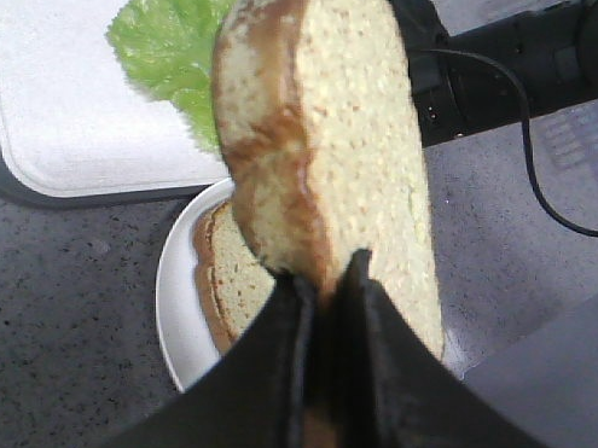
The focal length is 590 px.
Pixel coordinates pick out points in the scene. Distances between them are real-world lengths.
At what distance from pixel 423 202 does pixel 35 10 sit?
312 millimetres

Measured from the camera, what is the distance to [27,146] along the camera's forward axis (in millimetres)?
336

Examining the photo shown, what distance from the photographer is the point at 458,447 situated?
2.48 inches

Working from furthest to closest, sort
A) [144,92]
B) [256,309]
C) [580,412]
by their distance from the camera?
1. [580,412]
2. [144,92]
3. [256,309]

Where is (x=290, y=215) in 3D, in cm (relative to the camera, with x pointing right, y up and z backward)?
(-0.2, 0.2, -11.3)

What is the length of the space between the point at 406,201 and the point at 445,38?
0.198 meters

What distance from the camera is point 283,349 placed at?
91 millimetres

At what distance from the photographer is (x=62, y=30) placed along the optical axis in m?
0.377

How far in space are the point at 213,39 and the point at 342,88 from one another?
0.323 m

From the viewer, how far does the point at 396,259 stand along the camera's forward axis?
14.6cm

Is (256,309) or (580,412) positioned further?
(580,412)

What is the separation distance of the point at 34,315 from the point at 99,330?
33 millimetres

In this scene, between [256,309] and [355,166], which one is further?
[256,309]

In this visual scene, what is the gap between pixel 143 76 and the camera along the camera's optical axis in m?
0.399

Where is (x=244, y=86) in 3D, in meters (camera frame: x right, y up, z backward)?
(-0.010, 0.027, -0.114)

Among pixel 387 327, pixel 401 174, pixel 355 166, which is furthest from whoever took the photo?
pixel 401 174

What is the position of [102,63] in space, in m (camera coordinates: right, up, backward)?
(-0.126, 0.103, -0.385)

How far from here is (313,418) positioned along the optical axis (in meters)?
0.117

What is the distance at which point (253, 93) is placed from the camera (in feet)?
0.369

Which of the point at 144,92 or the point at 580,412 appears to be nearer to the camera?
the point at 144,92

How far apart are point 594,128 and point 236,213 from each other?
826 mm

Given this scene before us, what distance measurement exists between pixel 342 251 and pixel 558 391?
1.155m

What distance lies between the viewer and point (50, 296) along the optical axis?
1.050 feet
